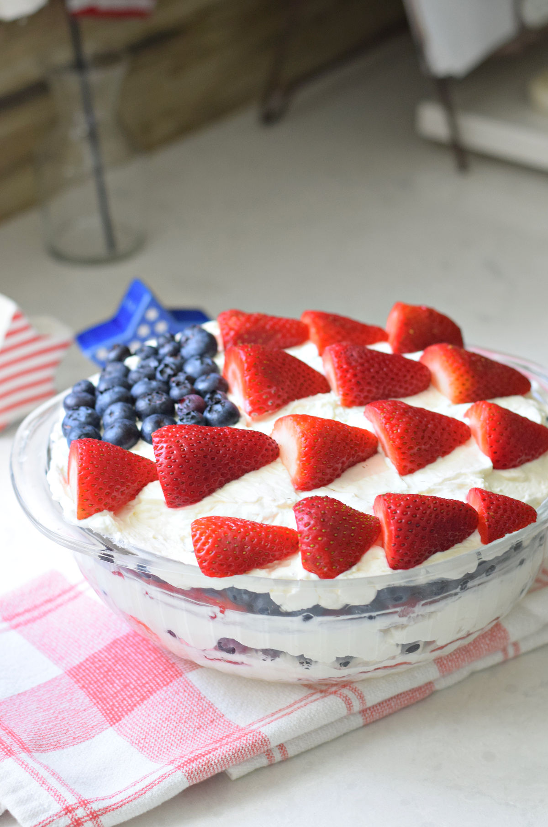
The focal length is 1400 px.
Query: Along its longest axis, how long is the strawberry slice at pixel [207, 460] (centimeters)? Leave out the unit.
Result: 4.6
